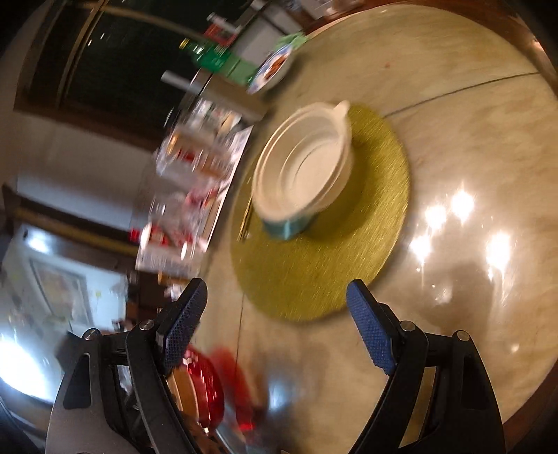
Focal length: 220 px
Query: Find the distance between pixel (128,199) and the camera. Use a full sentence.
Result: By my estimate, pixel (128,199) is 152.7 centimeters from the camera.
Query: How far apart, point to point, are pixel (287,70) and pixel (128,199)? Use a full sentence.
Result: The distance from pixel (287,70) to pixel (128,199) is 171.9 centimeters.
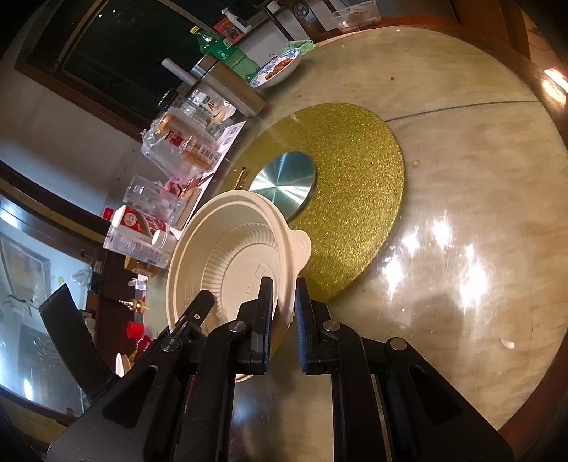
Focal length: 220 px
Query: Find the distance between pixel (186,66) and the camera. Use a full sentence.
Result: By my estimate, pixel (186,66) is 106.2 centimeters from the camera.
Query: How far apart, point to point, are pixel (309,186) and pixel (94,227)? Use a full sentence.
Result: The distance from pixel (309,186) to pixel (94,227) is 181.0 centimeters.
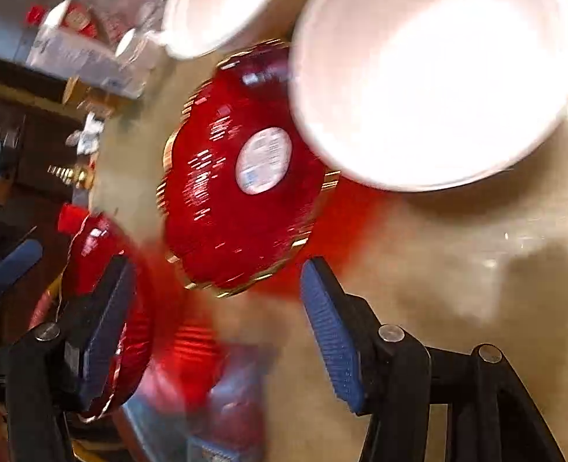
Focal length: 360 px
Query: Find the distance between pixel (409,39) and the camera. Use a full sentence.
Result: By my estimate, pixel (409,39) is 15.4 centimeters from the camera.
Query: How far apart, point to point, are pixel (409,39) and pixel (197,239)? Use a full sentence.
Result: The distance from pixel (409,39) to pixel (197,239) is 17.9 centimeters.
